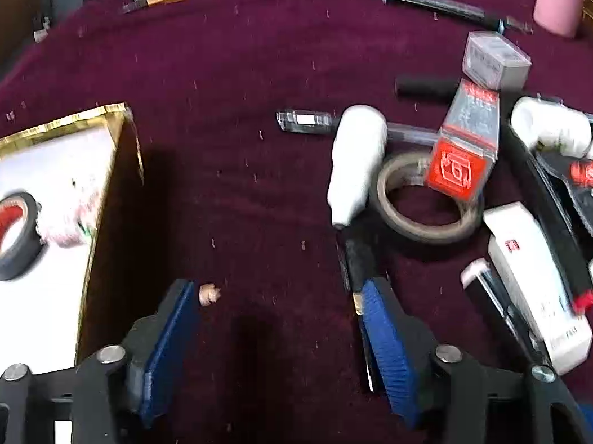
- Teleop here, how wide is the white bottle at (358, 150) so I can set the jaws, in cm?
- 2.1 centimeters.
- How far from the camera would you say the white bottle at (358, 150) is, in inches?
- 6.6 inches.
